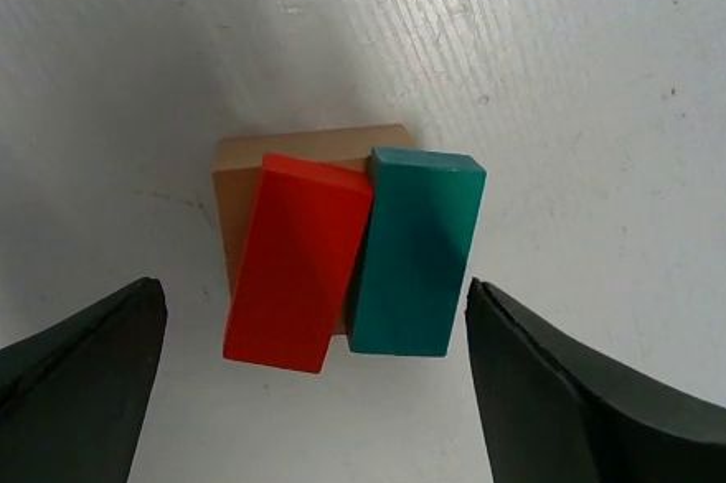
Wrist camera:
If the red block at x=311, y=213 and the teal block at x=428, y=192 traded places in a tray, with the teal block at x=428, y=192 moving to where the red block at x=311, y=213 is, which way in the image would the teal block at x=428, y=192 move, right or left?
Answer:
left
Is it wrong to say that the red block at x=311, y=213 sits left of the teal block at x=428, y=192 from the camera's point of view?
Answer:
no
